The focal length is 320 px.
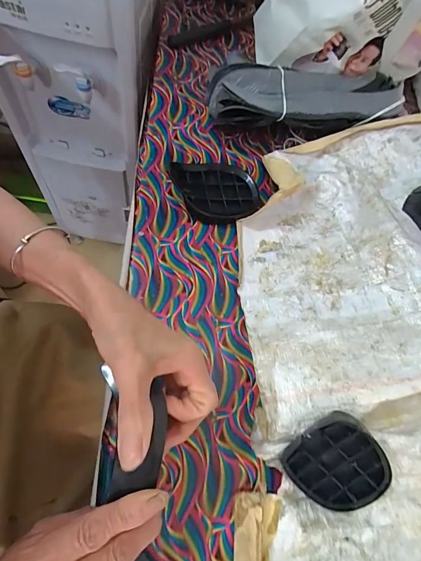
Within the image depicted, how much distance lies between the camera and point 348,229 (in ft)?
1.51

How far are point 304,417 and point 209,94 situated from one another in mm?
469

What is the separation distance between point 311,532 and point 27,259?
376 mm

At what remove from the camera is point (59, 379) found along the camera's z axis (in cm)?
41.8

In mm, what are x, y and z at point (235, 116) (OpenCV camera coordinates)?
(36, -236, 467)

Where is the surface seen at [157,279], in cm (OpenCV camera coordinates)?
(-6.5, -0.1, 40.0)

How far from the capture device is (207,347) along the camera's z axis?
37.7cm

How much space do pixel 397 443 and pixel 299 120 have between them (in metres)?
0.44

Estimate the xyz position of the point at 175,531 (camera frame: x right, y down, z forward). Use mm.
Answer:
(-33, 238, 307)

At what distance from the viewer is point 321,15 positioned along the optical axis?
1.580 ft

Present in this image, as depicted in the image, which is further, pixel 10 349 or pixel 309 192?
pixel 309 192

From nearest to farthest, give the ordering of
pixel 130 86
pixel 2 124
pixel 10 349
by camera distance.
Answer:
pixel 10 349 → pixel 130 86 → pixel 2 124

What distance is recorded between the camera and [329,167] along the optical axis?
0.51m

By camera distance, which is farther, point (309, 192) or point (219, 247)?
point (309, 192)

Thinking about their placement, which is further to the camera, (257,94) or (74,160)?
(74,160)

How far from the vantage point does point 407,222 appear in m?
0.44

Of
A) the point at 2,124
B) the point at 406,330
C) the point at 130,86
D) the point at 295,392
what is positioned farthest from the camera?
the point at 2,124

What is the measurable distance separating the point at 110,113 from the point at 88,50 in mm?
141

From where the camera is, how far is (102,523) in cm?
20.4

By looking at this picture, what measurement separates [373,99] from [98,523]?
611 millimetres

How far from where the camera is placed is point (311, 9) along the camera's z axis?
0.49m

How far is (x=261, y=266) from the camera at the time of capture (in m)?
0.43
